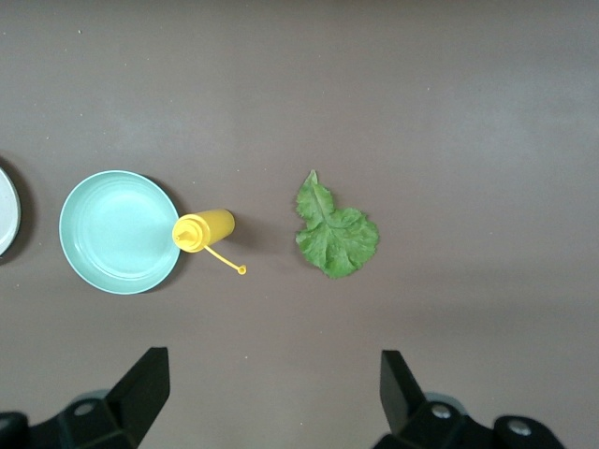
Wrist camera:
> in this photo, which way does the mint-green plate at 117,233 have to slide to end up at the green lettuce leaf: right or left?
right
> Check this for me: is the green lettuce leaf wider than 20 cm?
no
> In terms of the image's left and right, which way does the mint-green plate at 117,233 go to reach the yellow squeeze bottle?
right
